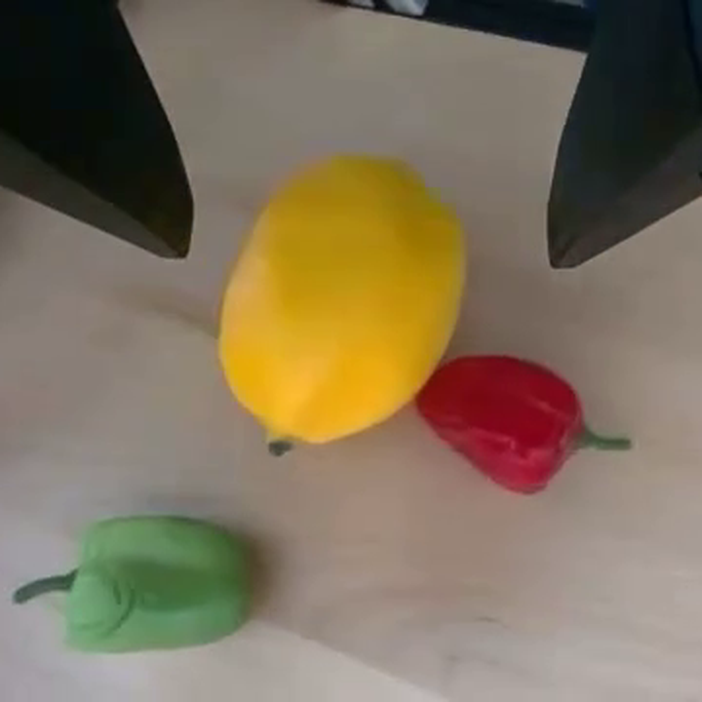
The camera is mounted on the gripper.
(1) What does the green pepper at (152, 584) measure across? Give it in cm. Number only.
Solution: 2.6
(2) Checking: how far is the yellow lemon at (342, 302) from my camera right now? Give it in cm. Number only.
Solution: 11.9
